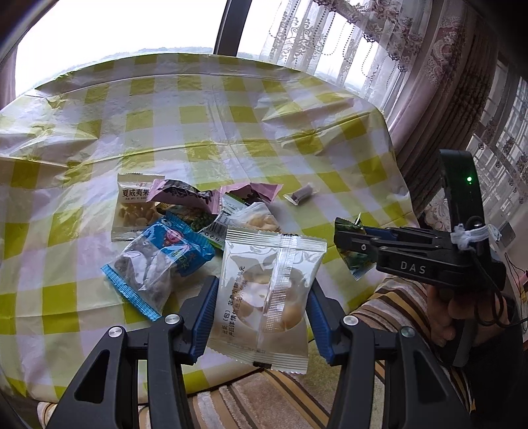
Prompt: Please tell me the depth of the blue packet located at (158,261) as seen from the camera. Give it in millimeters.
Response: Roughly 166 mm from the viewpoint.

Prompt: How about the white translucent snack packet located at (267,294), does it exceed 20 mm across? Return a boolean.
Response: true

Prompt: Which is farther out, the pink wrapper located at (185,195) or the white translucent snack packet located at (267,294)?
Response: That would be the pink wrapper.

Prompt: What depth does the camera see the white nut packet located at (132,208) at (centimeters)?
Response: The depth is 20.0 cm.

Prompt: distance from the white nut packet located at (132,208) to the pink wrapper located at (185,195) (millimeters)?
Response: Just about 69 mm.

